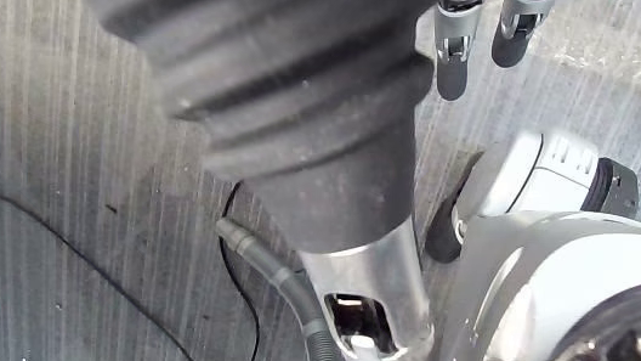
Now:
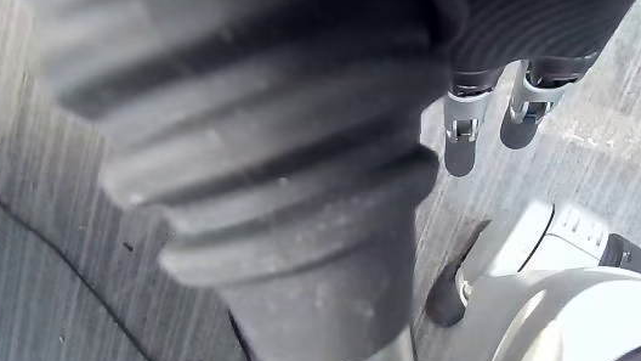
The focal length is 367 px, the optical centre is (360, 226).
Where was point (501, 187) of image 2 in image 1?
[493, 116]
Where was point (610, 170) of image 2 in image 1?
[601, 91]
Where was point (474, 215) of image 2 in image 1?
[466, 148]
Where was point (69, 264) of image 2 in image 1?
[53, 231]
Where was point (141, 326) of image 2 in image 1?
[138, 286]
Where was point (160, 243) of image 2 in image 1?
[146, 202]
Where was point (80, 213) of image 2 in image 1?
[55, 177]
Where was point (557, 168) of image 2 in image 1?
[549, 91]
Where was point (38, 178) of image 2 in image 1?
[3, 143]
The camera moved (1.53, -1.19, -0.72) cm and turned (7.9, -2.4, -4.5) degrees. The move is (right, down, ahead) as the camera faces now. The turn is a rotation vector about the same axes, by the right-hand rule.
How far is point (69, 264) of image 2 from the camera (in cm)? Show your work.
In image 1: (53, 231)
Lens distortion: small
With the camera's turn undone = (53, 231) rotated by (-7.9, 2.4, 4.5) degrees = (75, 258)
Disparity in x = 75 - 69 = 6 px, too small to triangulate
Depth ≈ 73.9 cm
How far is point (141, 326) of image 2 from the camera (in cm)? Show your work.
In image 1: (138, 286)
Lens distortion: small
With the camera's turn undone = (138, 286) rotated by (-7.9, 2.4, 4.5) degrees = (146, 320)
Disparity in y = 320 - 326 = -6 px, too small to triangulate
Depth ≈ 72.8 cm
